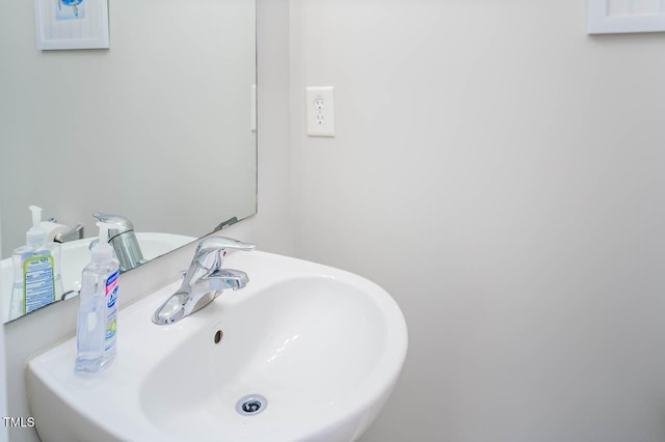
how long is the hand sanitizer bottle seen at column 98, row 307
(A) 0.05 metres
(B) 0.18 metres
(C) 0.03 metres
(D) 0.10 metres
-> B
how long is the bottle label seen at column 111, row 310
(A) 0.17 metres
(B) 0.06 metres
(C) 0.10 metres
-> C
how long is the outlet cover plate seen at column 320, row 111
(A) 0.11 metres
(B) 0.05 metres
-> A
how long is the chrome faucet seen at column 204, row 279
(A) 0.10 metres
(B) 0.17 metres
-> B
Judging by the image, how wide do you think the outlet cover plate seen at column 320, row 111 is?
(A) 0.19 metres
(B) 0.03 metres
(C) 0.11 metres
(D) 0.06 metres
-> D
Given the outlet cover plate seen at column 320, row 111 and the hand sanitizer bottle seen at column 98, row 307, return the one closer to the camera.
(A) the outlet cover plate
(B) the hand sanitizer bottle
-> B
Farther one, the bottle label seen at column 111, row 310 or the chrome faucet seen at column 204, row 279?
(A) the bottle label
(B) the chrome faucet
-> B
